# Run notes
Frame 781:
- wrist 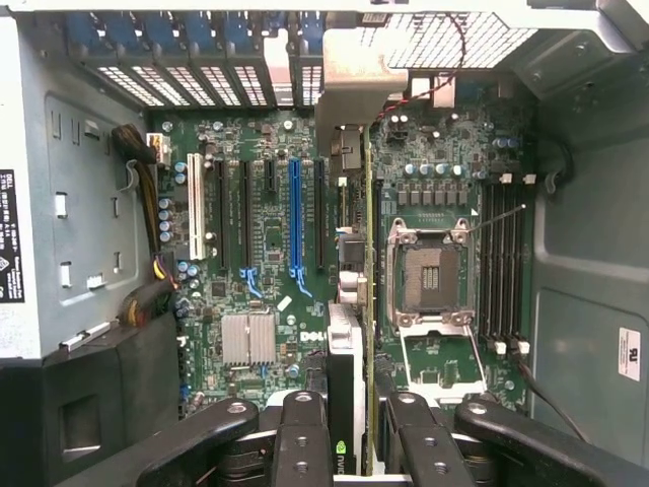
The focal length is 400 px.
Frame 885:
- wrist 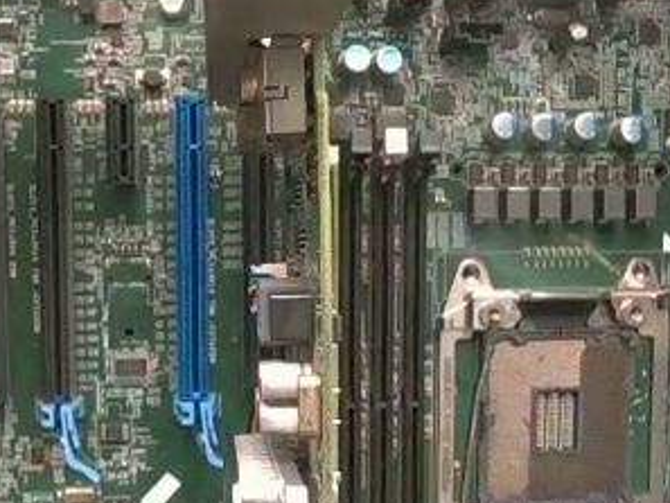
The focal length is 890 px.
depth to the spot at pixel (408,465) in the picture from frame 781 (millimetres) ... 77
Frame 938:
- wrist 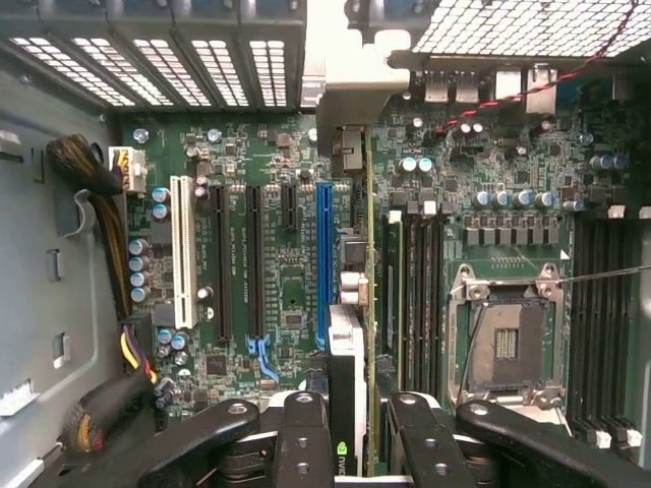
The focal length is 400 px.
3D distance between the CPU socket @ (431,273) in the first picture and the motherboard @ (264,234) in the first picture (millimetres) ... 148
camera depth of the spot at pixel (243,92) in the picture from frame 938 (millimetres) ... 198
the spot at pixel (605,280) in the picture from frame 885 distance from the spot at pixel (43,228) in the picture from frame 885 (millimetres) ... 178
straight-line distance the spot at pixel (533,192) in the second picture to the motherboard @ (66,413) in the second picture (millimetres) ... 158
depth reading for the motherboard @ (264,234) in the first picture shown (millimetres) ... 340
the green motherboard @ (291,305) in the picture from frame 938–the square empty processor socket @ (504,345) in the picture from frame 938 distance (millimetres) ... 138
